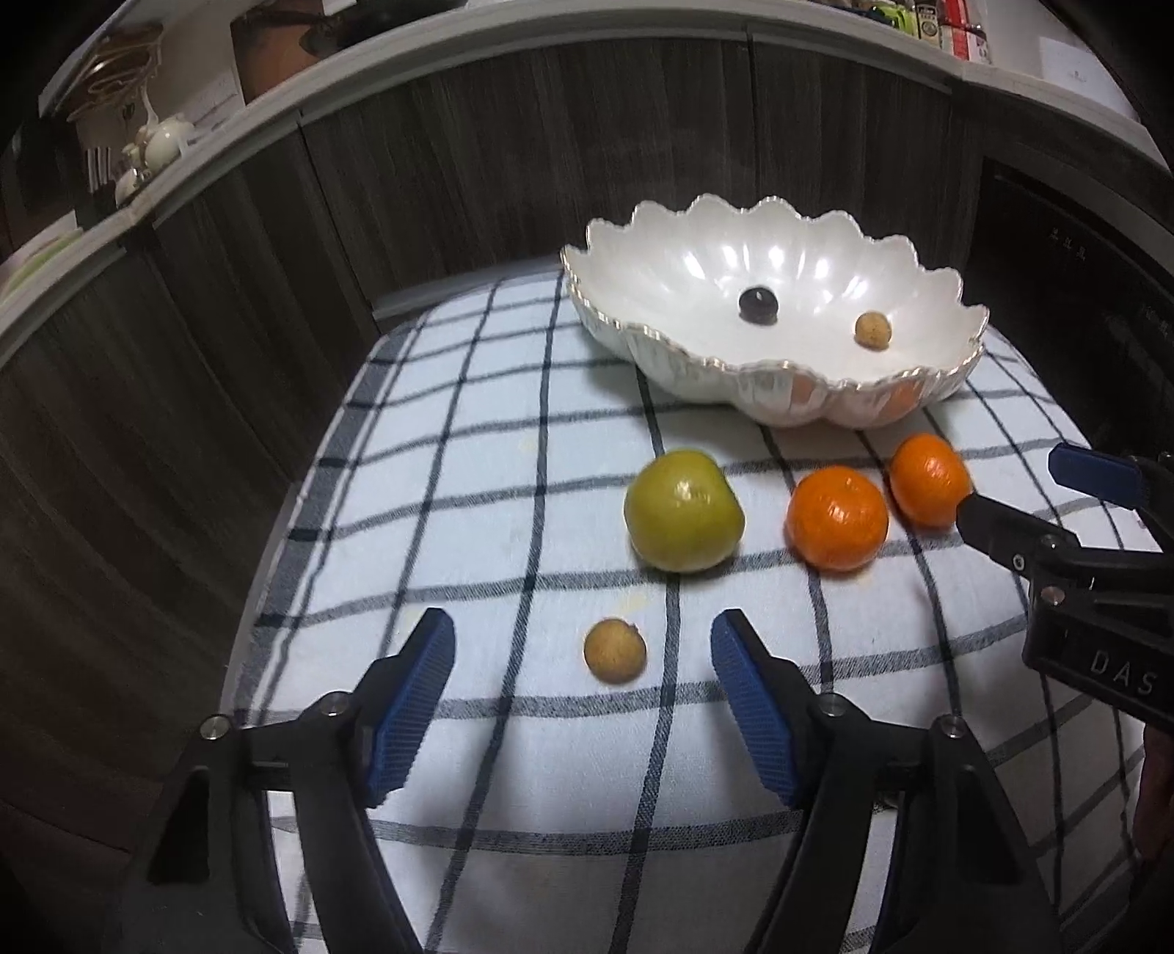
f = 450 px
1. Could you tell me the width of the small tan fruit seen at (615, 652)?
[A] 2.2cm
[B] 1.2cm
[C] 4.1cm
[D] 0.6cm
A
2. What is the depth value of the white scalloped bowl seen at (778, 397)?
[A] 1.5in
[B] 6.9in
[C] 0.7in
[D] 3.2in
B
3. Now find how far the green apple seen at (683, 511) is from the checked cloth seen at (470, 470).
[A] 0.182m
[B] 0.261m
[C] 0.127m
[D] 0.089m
C
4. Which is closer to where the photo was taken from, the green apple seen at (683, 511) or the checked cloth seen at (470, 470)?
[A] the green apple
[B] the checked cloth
A
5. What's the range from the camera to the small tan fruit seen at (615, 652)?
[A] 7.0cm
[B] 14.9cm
B
